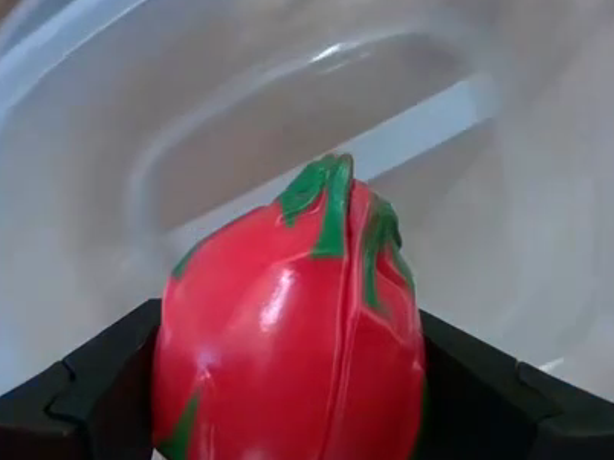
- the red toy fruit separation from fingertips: 3.9cm.
